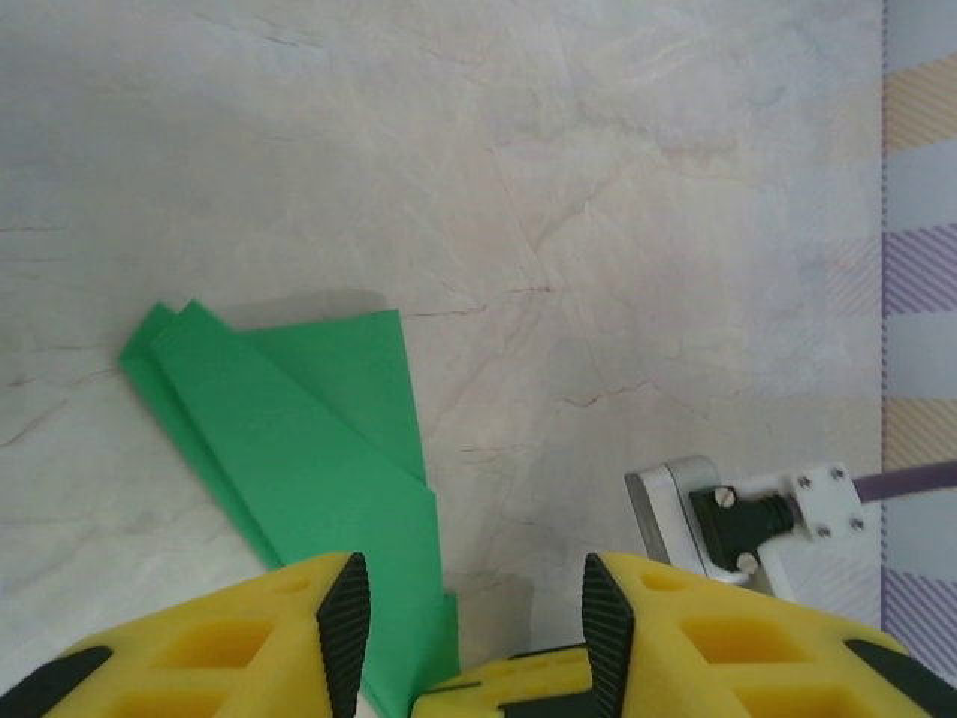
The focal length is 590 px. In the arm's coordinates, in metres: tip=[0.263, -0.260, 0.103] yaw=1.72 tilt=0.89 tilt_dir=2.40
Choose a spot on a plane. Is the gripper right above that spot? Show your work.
Plane: pixel (301, 434)
Where the gripper would land: (253, 510)
Offset right in the image ≈ 0.013 m
Offset up in the image ≈ 0.019 m
Image right, in the arm's axes = (cos(yaw), sin(yaw)) = (cos(1.72), sin(1.72)) = (-0.149, 0.989)
Image up, in the arm's axes = (-sin(yaw), cos(yaw)) = (-0.989, -0.149)
Move = offset right × image right + offset up × image up = 0.013 × (-0.149, 0.989) + 0.019 × (-0.989, -0.149) = (-0.021, 0.010) m
New position = tip + move = (0.263, -0.260) + (-0.021, 0.010) = (0.242, -0.250) m
Distance to move = √((-0.021)² + 0.010²) = 0.023 m
Lined up (within 0.02 m)? 0.023 ≥ 0.02, so no
